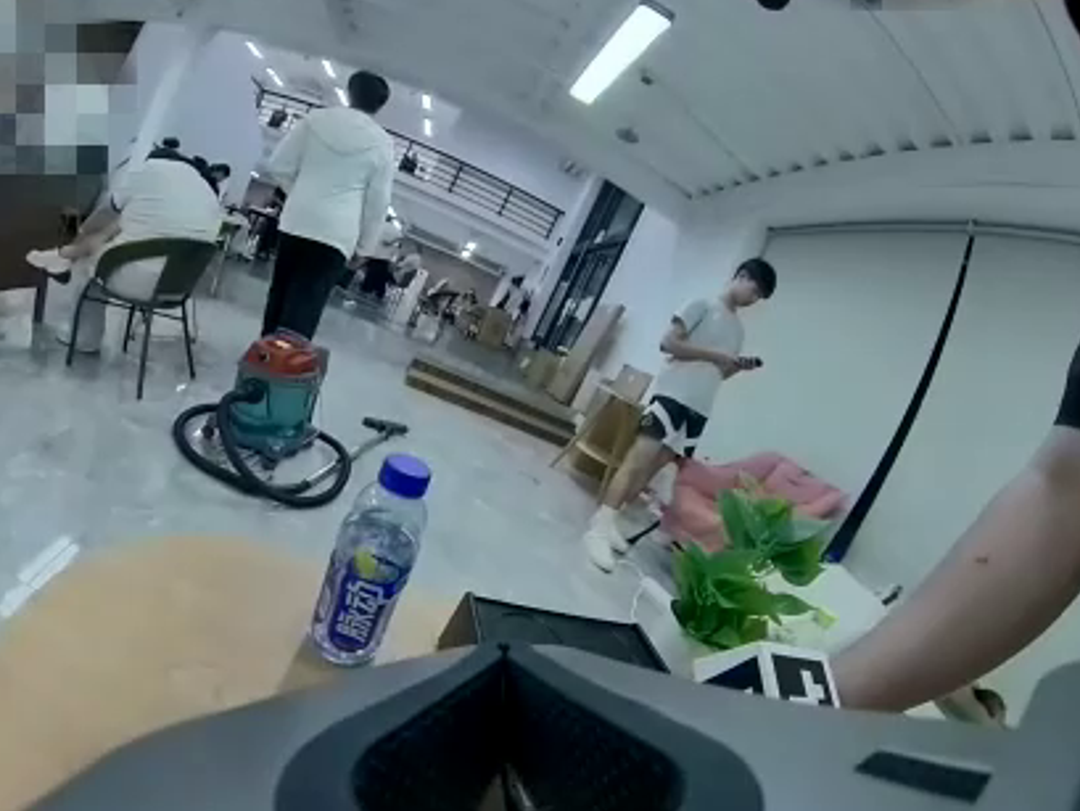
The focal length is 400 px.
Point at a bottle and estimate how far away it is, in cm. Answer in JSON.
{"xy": [376, 553], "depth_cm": 29.7}
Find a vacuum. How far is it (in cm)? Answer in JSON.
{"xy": [270, 416], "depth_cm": 133.9}
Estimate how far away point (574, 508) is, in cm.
234.5
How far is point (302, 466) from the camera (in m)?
1.458
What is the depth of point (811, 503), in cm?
168.8
